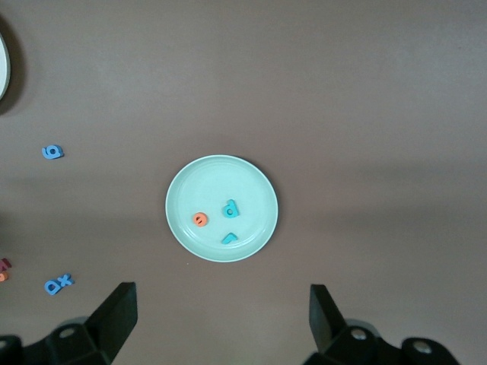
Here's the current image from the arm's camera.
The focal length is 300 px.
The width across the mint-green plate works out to 19.8 cm.
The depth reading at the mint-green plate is 52.6 cm.
